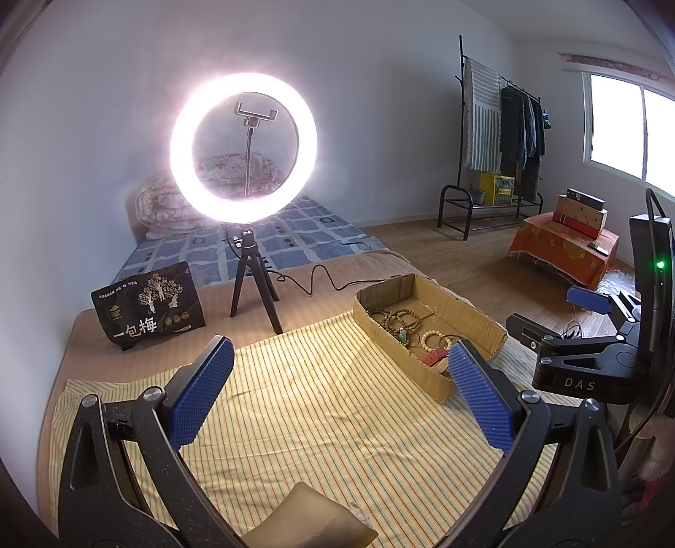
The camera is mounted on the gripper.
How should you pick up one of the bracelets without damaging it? Gently, with a light grip
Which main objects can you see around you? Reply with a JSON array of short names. ["ring light", "tripod", "black printed bag", "cardboard box", "bracelets", "striped cloth", "bed", "clothes rack", "window"]
How far does the camera sit from the black printed bag at (148, 305)? Answer in a sentence. The scene depth at the black printed bag at (148, 305) is 0.408 m.
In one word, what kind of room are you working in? Bedroom
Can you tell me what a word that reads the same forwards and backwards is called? A palindrome
How much distance lies between the shallow cardboard tray at (477, 323) and the tripod at (266, 294), point to point? Answer in a sentence. Between the shallow cardboard tray at (477, 323) and the tripod at (266, 294), the distance is 0.405 m.
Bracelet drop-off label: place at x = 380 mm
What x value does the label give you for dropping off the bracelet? The label gives an x value of 380 mm.
